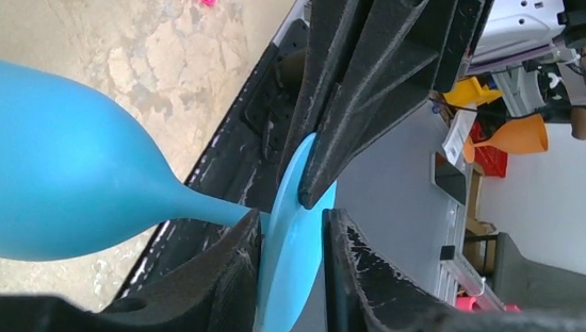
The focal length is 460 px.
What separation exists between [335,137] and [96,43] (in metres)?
0.348

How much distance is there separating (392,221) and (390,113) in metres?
0.574

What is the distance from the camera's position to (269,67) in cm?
58.3

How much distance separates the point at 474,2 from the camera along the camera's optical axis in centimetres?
15.9

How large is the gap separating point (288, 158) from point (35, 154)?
88mm

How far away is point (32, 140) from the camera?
16.5 centimetres

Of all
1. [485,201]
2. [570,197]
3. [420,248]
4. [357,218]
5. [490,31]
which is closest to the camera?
[490,31]

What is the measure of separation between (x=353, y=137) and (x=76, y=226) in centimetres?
10.6

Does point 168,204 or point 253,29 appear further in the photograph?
point 253,29

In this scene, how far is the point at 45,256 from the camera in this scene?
18.2cm

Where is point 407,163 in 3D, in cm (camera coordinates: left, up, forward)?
(-20.4, 0.5, 80.4)

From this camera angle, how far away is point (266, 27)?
23.65 inches

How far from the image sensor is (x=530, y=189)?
2.668 m

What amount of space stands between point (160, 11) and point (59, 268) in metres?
0.267

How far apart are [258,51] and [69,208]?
444 mm

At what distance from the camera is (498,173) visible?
2.842m

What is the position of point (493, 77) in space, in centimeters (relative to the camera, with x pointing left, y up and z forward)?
(-58.3, 25.8, 127.5)

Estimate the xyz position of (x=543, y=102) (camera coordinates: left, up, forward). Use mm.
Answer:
(-725, 182, 1262)

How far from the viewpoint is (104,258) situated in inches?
15.81

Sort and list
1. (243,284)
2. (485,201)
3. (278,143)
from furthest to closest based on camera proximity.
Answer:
1. (485,201)
2. (278,143)
3. (243,284)

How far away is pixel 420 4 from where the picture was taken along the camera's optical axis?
0.139 meters

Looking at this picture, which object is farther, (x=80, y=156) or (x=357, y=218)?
(x=357, y=218)
